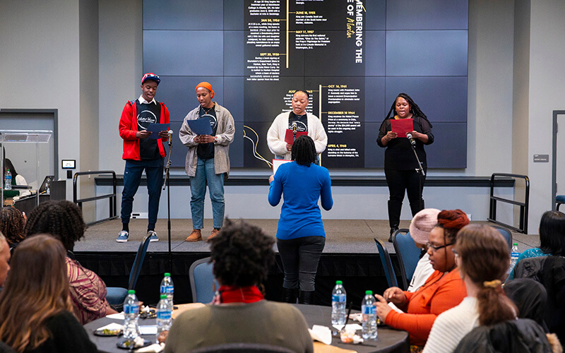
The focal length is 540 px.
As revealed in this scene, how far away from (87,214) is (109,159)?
952mm

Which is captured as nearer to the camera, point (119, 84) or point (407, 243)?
point (407, 243)

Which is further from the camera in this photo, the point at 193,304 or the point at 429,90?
the point at 429,90

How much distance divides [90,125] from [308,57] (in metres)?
3.33

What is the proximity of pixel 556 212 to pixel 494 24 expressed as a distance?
225 inches

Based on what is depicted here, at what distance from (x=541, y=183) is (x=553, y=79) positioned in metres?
1.43

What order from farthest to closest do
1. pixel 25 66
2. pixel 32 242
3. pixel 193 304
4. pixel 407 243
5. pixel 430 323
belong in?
pixel 25 66, pixel 407 243, pixel 193 304, pixel 430 323, pixel 32 242

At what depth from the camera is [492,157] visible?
805 centimetres

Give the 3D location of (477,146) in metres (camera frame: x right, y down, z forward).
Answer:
(2.91, -0.45, 8.05)

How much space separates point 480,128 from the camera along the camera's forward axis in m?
8.03

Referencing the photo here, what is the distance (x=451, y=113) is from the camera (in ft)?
25.8

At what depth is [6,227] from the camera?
3.33m

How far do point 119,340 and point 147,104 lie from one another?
386cm

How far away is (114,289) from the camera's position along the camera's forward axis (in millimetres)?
4035

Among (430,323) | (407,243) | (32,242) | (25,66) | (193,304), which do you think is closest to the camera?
(32,242)

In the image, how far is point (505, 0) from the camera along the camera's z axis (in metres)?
7.95

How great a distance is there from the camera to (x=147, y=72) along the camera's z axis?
7.90m

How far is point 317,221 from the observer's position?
3.94 metres

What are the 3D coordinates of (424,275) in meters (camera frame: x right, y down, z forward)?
(0.77, 0.54, 2.93)

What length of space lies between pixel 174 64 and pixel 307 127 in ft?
10.5

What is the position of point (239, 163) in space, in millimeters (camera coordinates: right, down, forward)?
(-640, -192, 7949)

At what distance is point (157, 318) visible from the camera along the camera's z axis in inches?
95.2
